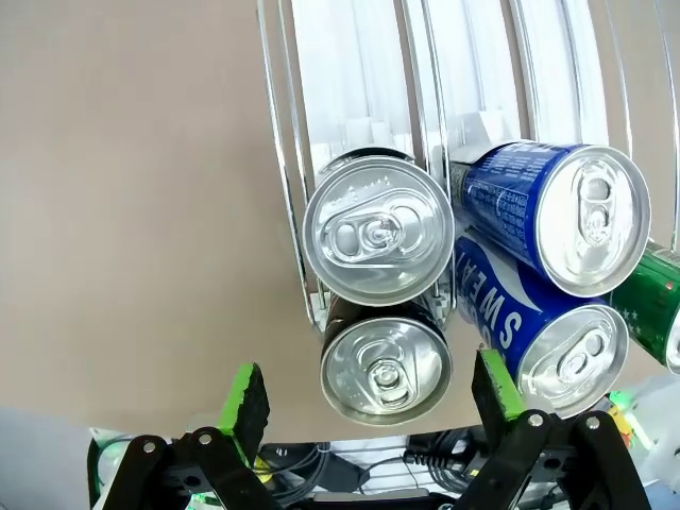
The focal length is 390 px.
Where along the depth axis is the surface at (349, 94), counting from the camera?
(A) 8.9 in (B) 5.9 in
(A) 8.9 in
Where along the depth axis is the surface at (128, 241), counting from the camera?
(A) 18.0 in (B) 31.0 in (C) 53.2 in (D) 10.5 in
(D) 10.5 in
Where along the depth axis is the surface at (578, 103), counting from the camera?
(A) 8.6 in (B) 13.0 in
(A) 8.6 in
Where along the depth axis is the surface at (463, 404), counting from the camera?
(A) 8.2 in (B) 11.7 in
(B) 11.7 in
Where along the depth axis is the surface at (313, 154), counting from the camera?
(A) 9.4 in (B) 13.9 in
(A) 9.4 in
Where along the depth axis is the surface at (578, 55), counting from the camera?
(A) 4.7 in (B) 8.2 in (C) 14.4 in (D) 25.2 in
(B) 8.2 in
